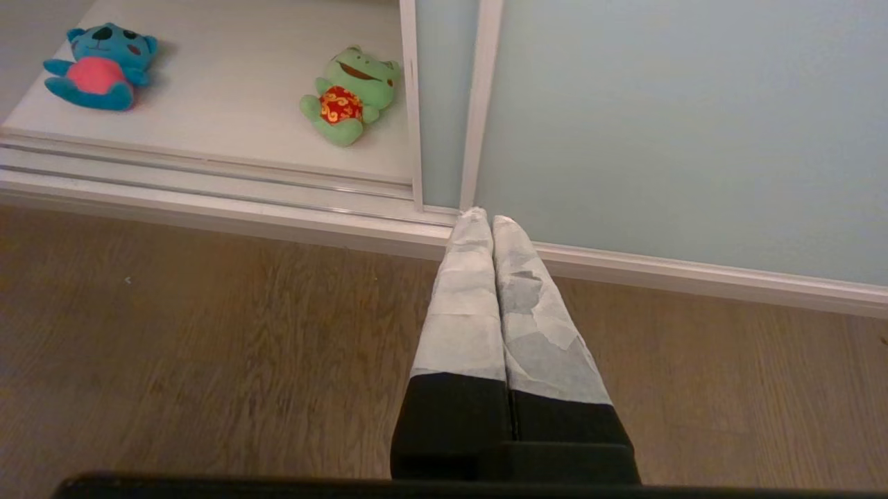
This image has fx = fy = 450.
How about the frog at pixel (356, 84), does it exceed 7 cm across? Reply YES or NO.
YES
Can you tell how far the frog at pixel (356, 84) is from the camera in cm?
73.0
